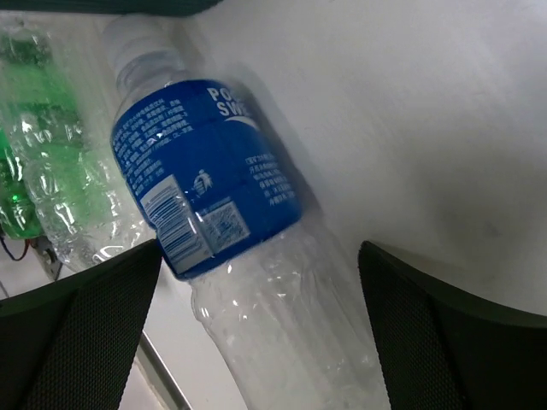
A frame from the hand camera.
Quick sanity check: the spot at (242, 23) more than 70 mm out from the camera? Yes.
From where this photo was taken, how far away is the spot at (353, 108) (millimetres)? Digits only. 129
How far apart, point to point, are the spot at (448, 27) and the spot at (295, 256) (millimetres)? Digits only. 112
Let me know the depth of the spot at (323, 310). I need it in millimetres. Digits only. 172
